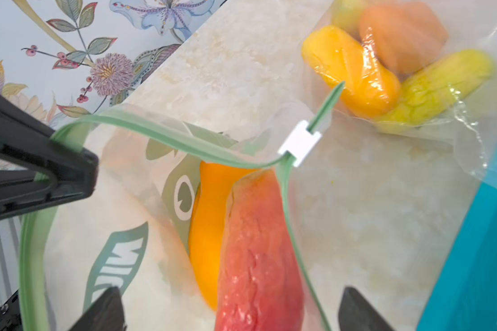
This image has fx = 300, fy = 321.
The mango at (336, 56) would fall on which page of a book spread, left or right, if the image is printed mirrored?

left

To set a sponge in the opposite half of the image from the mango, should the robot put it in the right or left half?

left

